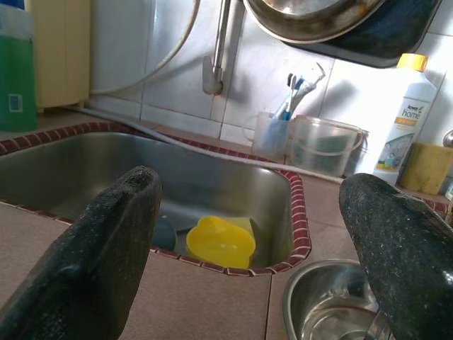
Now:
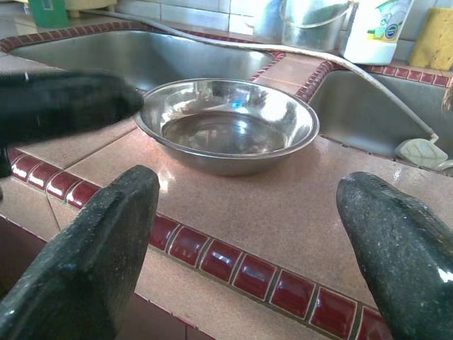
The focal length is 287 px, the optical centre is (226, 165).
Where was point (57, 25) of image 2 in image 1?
[23, 129]
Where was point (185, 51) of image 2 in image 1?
[176, 160]
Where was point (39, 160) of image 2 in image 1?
out of view
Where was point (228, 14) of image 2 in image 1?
[220, 123]
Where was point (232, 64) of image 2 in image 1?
[233, 178]
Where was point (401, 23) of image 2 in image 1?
[403, 156]
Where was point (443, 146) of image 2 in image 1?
hidden
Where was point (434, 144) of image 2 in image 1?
hidden
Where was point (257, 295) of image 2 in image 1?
out of view
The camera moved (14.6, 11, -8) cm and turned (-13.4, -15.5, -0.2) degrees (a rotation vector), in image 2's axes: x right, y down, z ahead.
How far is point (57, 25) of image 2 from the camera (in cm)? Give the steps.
Same point in image 1: (23, 129)
Lens distortion: small
Without the rotation = (23, 129) rotated by (13.4, 15.5, 0.2) degrees = (116, 67)
Parallax in x = 116 - 57 = 59 px
Pixels from centre = 116 - 226 = -110 px
Depth = (focal length * move right - pixels from centre * move ahead) / parallax = (287 * 14.6 - (-110) * (-8)) / 59 = (4190.2 - 880) / 59 = 3310.2 / 59 = 56.1 cm
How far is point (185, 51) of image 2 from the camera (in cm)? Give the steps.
Same point in image 1: (176, 160)
Lens distortion: small
Without the rotation = (176, 160) rotated by (13.4, 15.5, 0.2) degrees = (254, 91)
Parallax in x = 254 - 185 = 69 px
Pixels from centre = 254 - 226 = 28 px
Depth = (focal length * move right - pixels from centre * move ahead) / parallax = (287 * 14.6 - 28 * (-8)) / 69 = (4190.2 - (-224)) / 69 = 4414.2 / 69 = 64.0 cm
